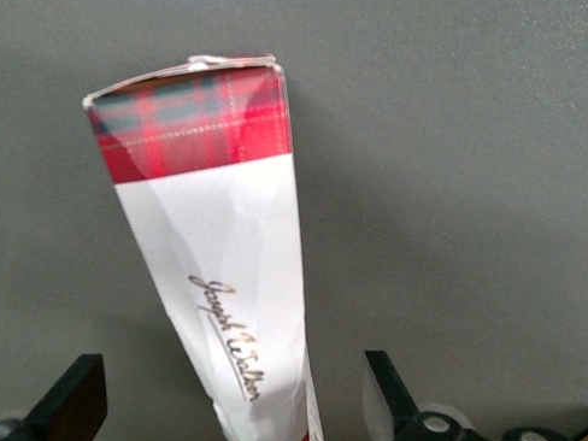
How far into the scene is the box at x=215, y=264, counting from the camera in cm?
9.4 centimeters, roughly.
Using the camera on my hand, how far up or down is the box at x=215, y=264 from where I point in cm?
You need 5.2 centimeters up.
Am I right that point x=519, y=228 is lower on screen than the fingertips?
No.
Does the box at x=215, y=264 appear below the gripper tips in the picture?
No.
